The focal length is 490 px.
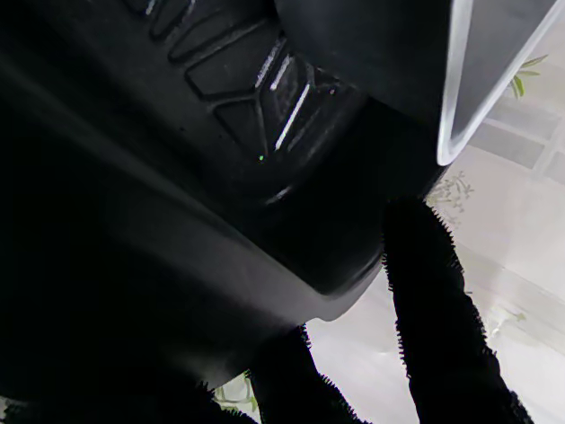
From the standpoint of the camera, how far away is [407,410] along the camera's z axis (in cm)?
54.2

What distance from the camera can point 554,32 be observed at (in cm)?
59.1

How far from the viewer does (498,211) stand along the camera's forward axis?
555 mm

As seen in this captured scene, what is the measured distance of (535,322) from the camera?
504mm

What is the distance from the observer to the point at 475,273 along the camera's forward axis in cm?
54.7

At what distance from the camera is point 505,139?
0.575 m

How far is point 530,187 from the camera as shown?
1.790 feet
